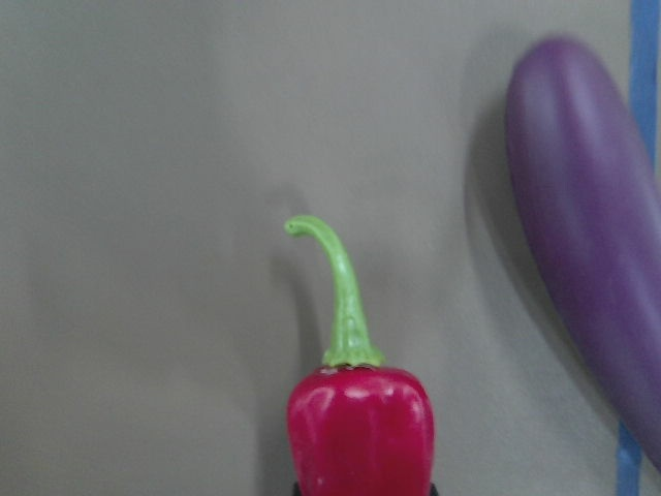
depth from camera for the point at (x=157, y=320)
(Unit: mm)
169

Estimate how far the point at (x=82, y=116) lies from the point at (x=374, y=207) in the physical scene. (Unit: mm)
104

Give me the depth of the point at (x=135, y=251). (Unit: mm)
167

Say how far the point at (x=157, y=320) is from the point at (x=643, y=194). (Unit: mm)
157

